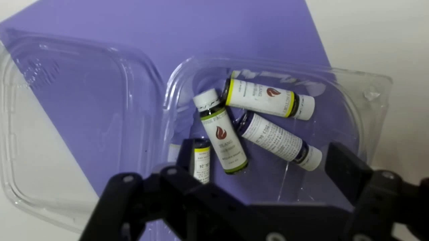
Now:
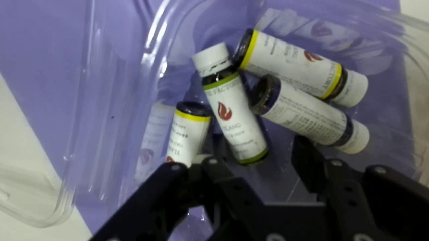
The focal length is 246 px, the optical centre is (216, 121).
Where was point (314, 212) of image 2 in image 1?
on the gripper
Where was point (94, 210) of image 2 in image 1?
hidden
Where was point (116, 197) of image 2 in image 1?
hidden
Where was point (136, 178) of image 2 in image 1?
hidden
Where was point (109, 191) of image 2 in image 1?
hidden
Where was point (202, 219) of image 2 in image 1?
hidden
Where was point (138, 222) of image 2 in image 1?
on the gripper
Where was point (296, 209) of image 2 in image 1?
on the gripper
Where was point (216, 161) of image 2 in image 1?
on the gripper
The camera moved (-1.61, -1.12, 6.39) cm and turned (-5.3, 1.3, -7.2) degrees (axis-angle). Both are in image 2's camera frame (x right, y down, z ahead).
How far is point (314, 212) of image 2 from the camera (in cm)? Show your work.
Same point in image 1: it moves with the camera, so can't triangulate
Depth ≈ 9.3 cm
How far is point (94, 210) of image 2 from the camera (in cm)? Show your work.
Same point in image 1: hidden, so can't triangulate
Depth ≈ 20.7 cm
